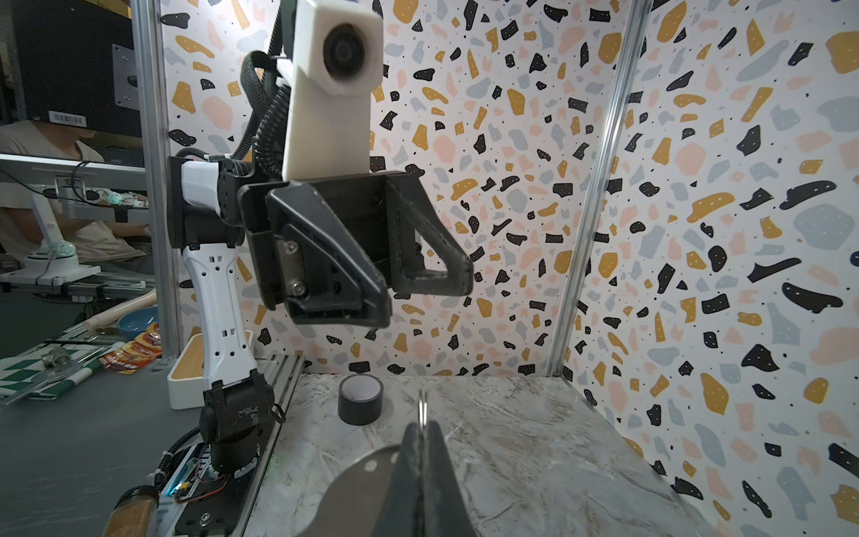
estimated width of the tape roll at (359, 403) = 8.5 cm.
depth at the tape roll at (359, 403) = 58.8 cm.
